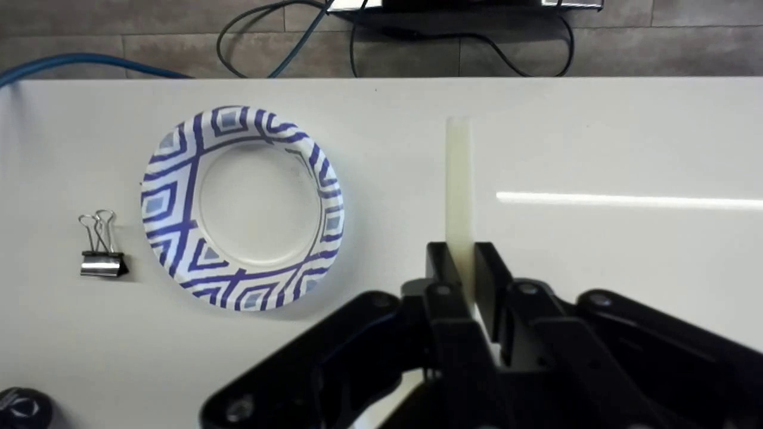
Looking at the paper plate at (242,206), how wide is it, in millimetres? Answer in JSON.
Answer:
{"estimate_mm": 148}
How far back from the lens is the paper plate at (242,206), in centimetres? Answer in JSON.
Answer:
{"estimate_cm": 34.8}
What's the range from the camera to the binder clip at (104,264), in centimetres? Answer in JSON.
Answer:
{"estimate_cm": 35.8}
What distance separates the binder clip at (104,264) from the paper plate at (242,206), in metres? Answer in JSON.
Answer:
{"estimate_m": 0.126}
